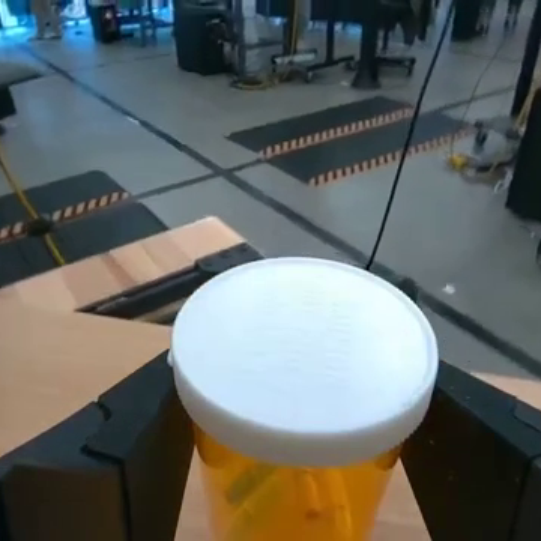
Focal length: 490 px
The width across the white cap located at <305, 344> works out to 43 mm.
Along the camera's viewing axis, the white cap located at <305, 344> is 82 mm out.
